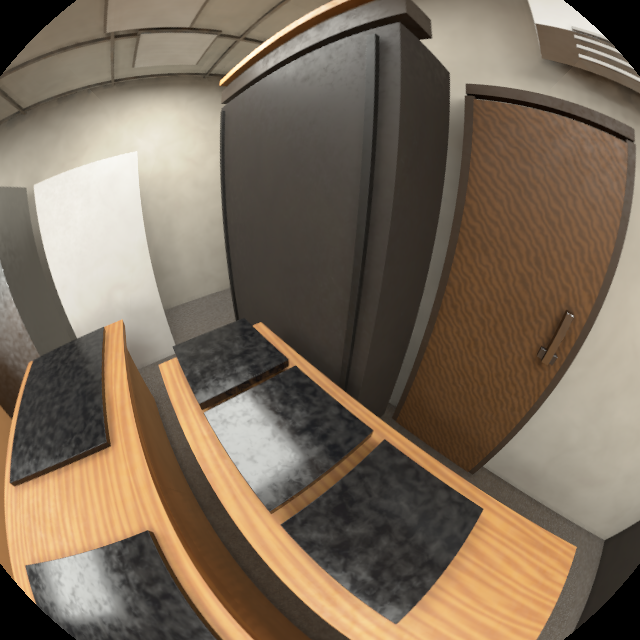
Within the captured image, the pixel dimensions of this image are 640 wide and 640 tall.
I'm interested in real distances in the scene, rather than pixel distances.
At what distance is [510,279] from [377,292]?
630 millimetres

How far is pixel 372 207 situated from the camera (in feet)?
2.525

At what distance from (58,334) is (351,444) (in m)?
3.282

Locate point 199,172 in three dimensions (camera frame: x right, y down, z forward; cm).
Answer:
(-156.0, -191.0, 246.5)

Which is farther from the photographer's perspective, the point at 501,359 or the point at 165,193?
the point at 165,193

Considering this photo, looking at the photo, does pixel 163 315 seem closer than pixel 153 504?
No

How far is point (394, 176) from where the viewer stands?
2.158ft

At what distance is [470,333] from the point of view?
106.9 cm

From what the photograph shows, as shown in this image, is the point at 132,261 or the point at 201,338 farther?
the point at 132,261

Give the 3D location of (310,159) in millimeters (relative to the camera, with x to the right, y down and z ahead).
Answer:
(-41, -690, 885)

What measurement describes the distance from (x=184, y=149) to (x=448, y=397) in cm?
370.0

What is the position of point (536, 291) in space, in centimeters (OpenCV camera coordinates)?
(93.0, -12.2, 74.3)

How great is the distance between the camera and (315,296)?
1198 millimetres

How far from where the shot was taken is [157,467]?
2.661 ft

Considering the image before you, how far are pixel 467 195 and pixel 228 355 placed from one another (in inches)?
52.43

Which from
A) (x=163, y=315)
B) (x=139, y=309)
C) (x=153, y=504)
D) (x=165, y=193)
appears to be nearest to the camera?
(x=153, y=504)

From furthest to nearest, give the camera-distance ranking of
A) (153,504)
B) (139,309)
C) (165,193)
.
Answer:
(165,193) → (139,309) → (153,504)

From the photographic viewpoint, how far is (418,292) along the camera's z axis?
3.811ft

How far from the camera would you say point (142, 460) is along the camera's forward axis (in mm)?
607

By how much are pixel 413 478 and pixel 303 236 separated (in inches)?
42.99

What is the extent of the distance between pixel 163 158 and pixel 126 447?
306.6cm

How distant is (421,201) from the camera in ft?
2.704

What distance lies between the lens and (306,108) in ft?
2.533
